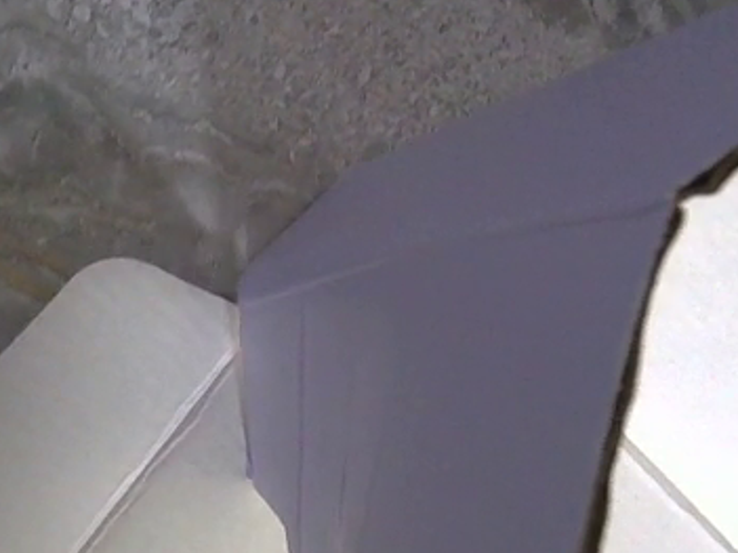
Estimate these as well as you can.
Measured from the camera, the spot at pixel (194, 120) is 18 centimetres away.
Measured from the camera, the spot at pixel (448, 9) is 22 centimetres away.
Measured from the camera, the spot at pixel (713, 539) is 23 centimetres away.
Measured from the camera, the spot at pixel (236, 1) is 19 centimetres away.
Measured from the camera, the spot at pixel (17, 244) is 16 centimetres away.
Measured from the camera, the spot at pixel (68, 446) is 16 centimetres away.
